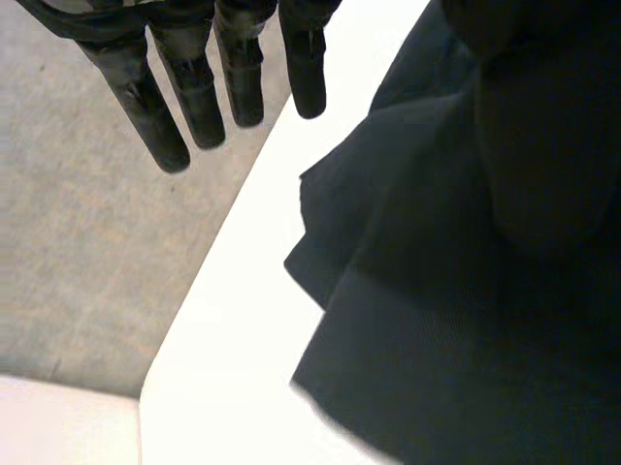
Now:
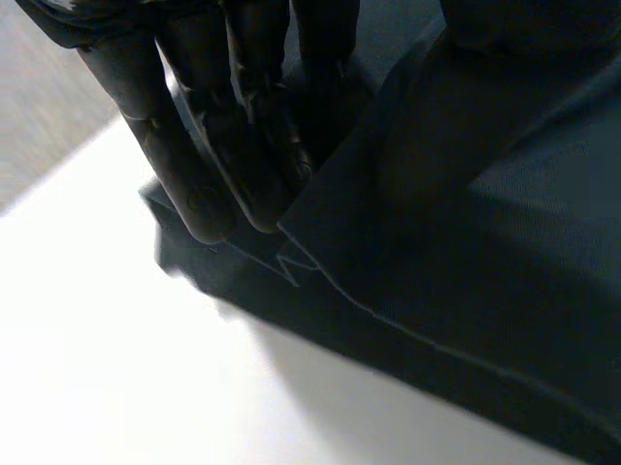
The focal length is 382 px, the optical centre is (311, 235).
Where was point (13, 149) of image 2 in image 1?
[154, 285]
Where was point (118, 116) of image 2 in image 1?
[224, 221]
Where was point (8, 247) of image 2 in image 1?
[185, 380]
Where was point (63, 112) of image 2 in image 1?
[180, 238]
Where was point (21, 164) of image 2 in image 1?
[164, 294]
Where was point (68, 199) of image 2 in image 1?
[216, 320]
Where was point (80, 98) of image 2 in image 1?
[189, 220]
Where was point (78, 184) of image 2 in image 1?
[218, 303]
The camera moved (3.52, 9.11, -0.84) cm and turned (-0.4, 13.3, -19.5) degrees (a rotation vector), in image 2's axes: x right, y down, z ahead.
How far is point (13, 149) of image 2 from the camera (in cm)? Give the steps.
Match in image 1: (154, 285)
Lens distortion: small
With the camera's turn undone = (154, 285) rotated by (0.4, -13.3, 19.5) degrees = (30, 210)
Shift in y = 210 − 149 = 61 px
Pixels from centre = 210 − 235 = -25 px
Depth = (focal length × move down − pixels from centre × move ahead) / shift = (382 × 9.11 − (-25) × (-0.84)) / 61 = (3480.02 − 21) / 61 = 3459.02 / 61 = 56.7 cm
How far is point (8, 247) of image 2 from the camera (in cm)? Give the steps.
Match in image 1: (185, 380)
Lens distortion: small
With the camera's turn undone = (185, 380) rotated by (0.4, -13.3, 19.5) degrees = (30, 323)
Shift in y = 323 − 247 = 76 px
Pixels from centre = 323 − 235 = 88 px
Depth = (focal length × move down − pixels from centre × move ahead) / shift = (382 × 9.11 − 88 × (-0.84)) / 76 = (3480.02 − (-73.92)) / 76 = 3553.94 / 76 = 46.8 cm
